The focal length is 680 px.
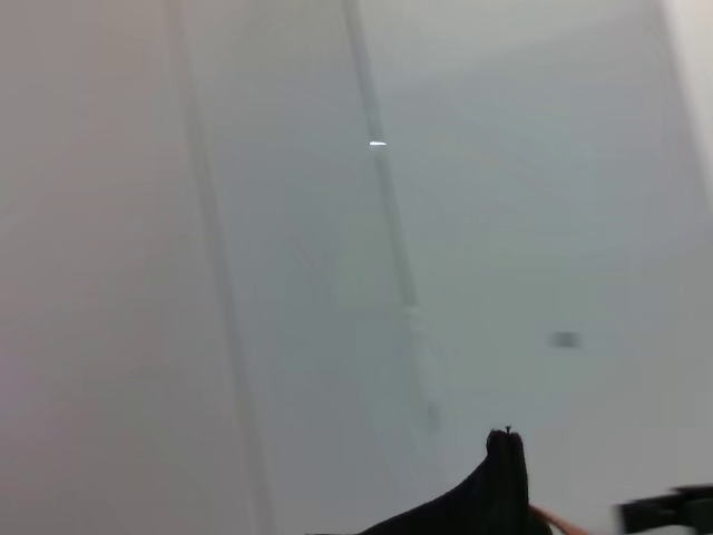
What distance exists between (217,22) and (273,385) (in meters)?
0.39

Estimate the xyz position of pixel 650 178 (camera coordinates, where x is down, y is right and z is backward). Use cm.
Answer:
(-11.5, 37.8, -86.2)

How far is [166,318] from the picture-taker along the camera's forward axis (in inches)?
24.27

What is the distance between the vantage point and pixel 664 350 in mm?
871

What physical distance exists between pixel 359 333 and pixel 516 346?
22.3 centimetres

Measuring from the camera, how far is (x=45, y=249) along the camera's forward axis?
544mm

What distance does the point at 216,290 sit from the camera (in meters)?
0.66

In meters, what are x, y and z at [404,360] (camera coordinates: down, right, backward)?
(0.127, 0.078, -0.951)

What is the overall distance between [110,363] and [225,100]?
308 millimetres

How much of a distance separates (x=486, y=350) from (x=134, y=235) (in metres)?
0.52

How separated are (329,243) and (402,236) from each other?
0.498 ft

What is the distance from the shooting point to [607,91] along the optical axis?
2.852ft

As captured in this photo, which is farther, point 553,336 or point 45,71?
point 553,336

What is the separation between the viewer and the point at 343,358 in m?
0.83

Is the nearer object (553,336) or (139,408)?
(139,408)

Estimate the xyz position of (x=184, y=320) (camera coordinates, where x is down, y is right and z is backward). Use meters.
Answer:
(0.046, -0.152, -0.628)

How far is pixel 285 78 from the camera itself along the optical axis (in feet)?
2.74

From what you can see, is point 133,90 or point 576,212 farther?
point 576,212

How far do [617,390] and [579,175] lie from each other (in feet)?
0.93

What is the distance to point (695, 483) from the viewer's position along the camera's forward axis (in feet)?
2.83

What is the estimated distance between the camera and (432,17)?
929 mm
